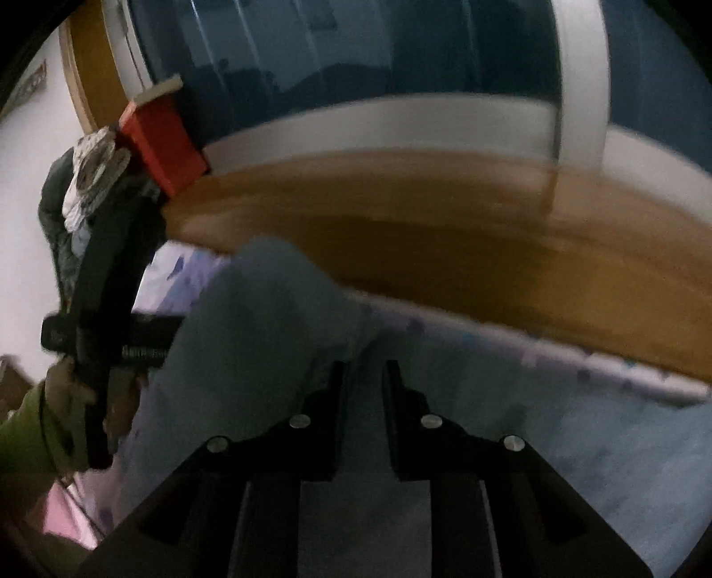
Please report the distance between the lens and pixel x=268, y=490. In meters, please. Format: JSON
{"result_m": 0.056}

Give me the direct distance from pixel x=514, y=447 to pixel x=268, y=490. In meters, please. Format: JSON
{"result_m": 0.072}

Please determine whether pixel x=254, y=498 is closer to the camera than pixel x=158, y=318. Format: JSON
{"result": true}

